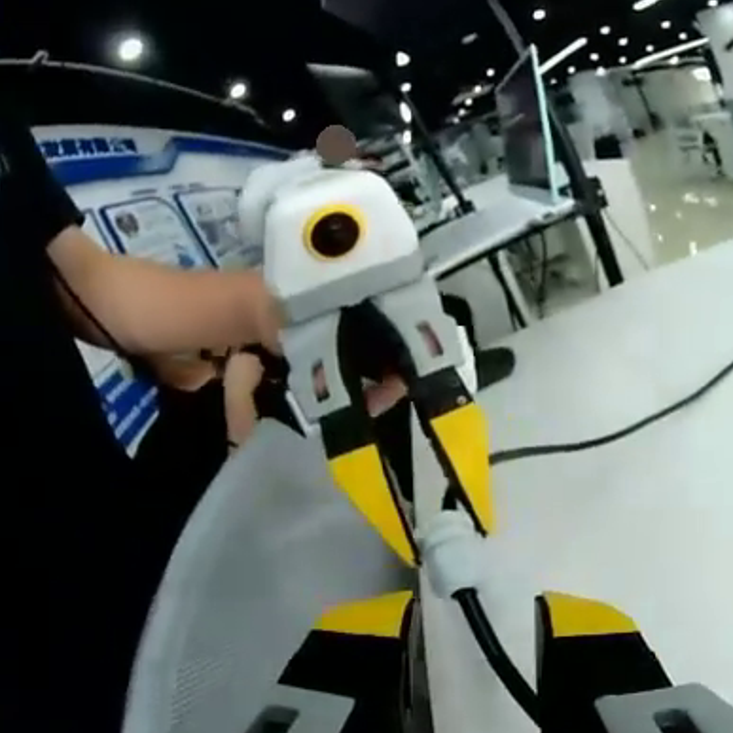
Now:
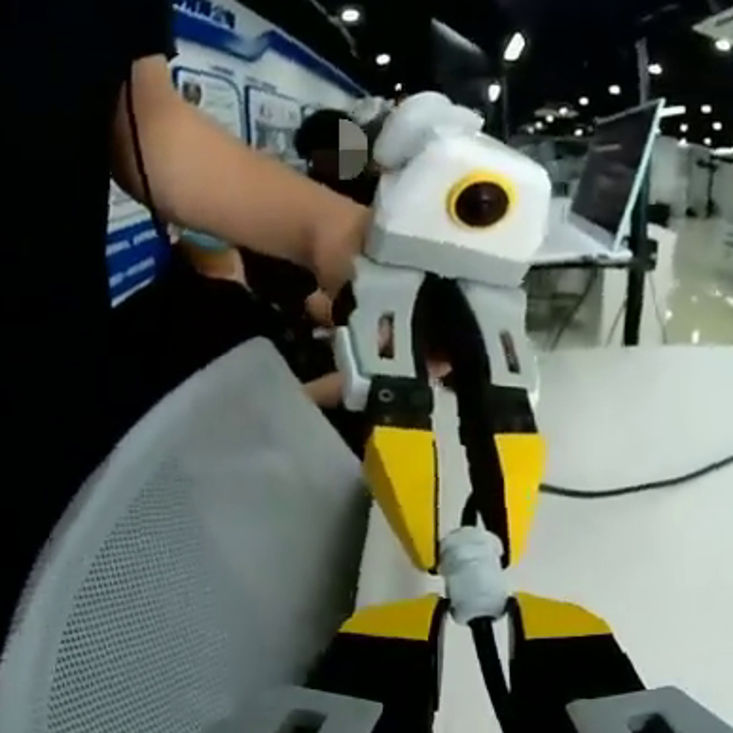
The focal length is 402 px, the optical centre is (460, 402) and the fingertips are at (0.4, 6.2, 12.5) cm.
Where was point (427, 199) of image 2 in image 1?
[291, 255]
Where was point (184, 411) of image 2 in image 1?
[220, 508]
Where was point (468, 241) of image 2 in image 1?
[349, 267]
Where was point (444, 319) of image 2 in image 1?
[362, 341]
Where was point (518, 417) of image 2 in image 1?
[451, 396]
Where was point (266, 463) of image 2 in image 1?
[318, 518]
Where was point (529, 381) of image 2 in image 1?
[456, 358]
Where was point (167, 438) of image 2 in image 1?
[212, 538]
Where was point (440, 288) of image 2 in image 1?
[355, 315]
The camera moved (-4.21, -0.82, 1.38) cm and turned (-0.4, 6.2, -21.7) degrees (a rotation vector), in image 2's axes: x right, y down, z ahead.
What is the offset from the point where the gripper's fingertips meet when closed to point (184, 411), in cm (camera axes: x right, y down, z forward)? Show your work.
Same point in image 1: (220, 508)
Lens distortion: significant, but it mostly cancels in the depth
Corrected for the turn = (220, 508) rotated by (0.4, -6.2, 21.7) degrees = (134, 401)
Parallax in x = 134 − 184 = -50 px
Pixels from centre = 134 − 460 = -326 px
Depth = (focal length × move right − pixels from centre × move ahead) / parallax = (402 × (-4.21) − (-326) × 1.38) / (-50) = (-1692.42 − (-449.88)) / (-50) = -1242.54 / (-50) = 24.9 cm
Right of the camera ≈ -20.6 cm
Down from the camera ≈ 0.7 cm
From the fingertips = (right, down, depth) − fingertips = (-20.6, 0.7, 24.9) − (0.4, 6.2, 12.5) = (-21.0, -5.5, 12.4) cm
Would the fingertips close on that exact spot? no
